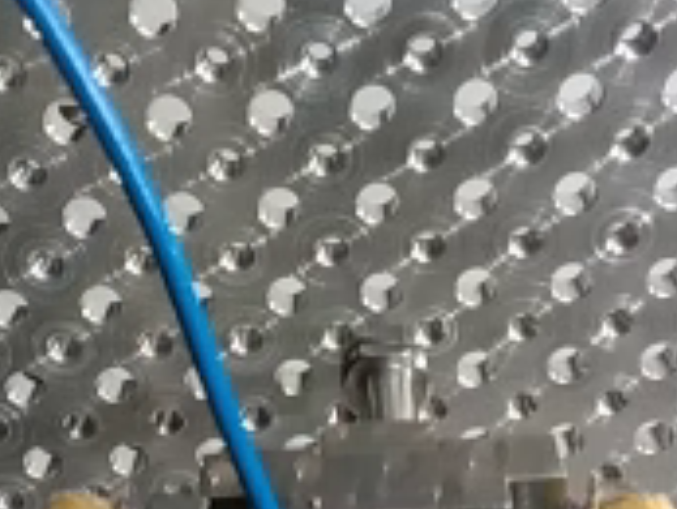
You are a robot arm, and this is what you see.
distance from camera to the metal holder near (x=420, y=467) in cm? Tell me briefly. The metal holder near (x=420, y=467) has a depth from the camera of 14.0 cm.
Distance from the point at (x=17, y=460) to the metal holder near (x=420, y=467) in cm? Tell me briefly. The 3D distance between the metal holder near (x=420, y=467) and the point at (x=17, y=460) comes to 16.6 cm.
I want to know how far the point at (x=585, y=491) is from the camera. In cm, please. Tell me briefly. From the lens, the point at (x=585, y=491) is about 28.0 cm away.
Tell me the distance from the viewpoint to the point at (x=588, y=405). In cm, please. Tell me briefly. The depth of the point at (x=588, y=405) is 27.0 cm.
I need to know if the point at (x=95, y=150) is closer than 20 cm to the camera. No
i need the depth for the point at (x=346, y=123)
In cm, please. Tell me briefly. From the viewpoint of this photo, the point at (x=346, y=123) is 24.3 cm away.
